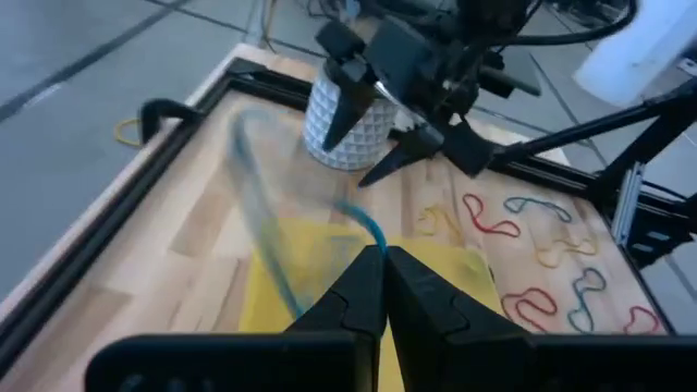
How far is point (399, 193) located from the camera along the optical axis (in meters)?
0.529

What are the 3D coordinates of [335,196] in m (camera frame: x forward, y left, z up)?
(0.485, 0.021, 0.004)

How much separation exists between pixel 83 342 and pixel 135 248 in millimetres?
94

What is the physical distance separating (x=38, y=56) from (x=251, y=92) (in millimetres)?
2055

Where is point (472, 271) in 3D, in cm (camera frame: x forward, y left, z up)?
(46.3, -15.9, -9.5)

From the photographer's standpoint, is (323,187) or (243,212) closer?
(243,212)

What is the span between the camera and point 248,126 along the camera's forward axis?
0.529m

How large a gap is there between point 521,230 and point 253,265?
411 mm

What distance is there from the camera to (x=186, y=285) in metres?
0.341

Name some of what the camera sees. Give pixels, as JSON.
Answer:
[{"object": "blue rubber band", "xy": [326, 207]}]

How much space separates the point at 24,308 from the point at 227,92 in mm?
397

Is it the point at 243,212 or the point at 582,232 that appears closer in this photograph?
the point at 243,212

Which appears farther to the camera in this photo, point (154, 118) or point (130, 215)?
point (154, 118)

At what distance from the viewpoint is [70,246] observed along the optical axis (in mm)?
318

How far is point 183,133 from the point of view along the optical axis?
1.555 ft

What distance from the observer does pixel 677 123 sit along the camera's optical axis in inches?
21.20

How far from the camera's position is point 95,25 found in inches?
86.67

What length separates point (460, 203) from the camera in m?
0.555
